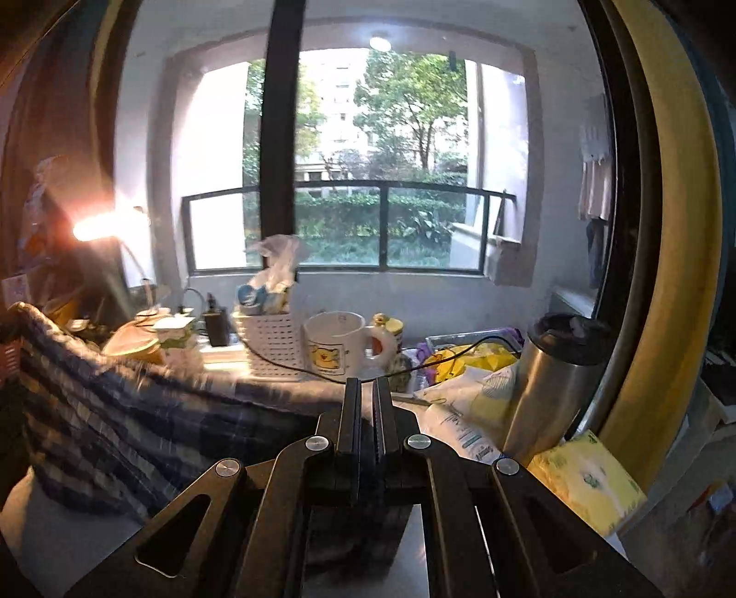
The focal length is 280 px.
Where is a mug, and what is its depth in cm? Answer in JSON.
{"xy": [336, 337], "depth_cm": 41.0}
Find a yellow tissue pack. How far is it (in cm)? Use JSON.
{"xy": [581, 472], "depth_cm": 17.3}
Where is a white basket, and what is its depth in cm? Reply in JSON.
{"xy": [274, 337], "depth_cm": 40.5}
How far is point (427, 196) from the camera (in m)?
1.949
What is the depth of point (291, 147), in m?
0.429
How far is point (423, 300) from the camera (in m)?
1.983
